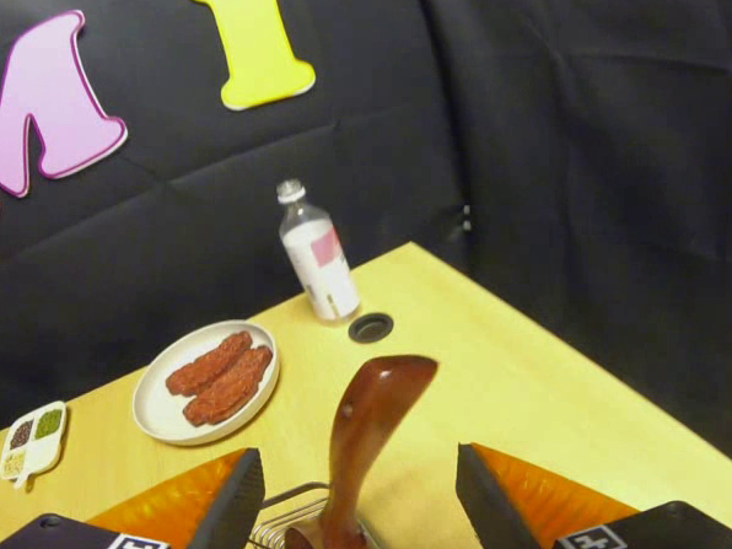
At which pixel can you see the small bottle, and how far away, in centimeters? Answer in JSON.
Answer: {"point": [318, 256], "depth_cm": 45.1}
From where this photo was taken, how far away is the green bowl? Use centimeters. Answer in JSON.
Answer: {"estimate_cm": null}
